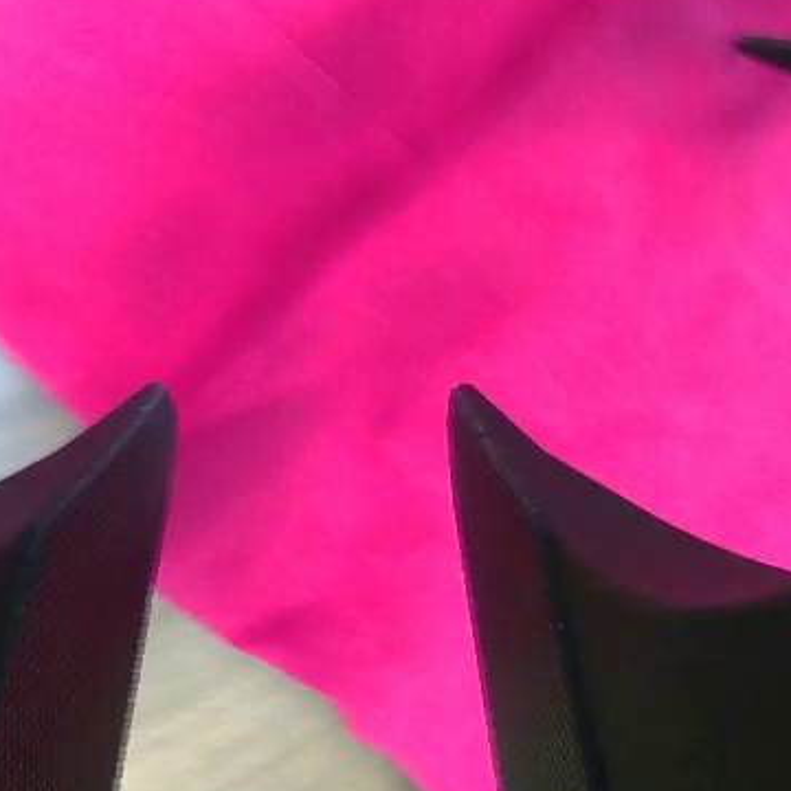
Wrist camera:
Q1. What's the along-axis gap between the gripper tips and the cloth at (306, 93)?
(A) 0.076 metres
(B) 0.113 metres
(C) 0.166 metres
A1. A

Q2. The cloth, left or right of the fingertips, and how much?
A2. left by 0.002 metres

